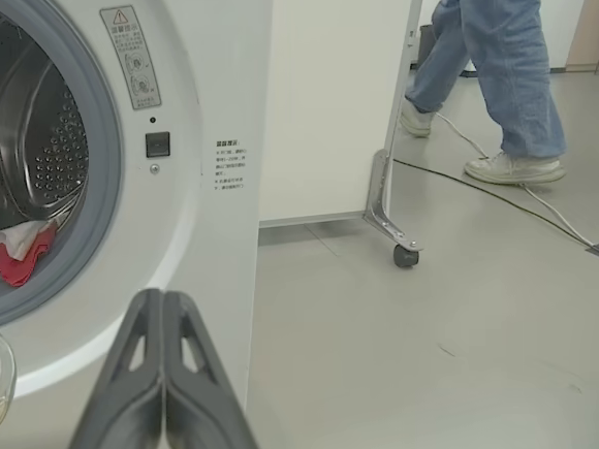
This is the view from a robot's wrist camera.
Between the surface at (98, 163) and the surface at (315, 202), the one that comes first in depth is the surface at (98, 163).
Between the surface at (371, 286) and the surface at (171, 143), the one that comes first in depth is the surface at (171, 143).
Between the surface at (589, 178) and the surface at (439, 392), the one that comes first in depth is the surface at (439, 392).
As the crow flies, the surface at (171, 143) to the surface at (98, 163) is 6.5 cm.
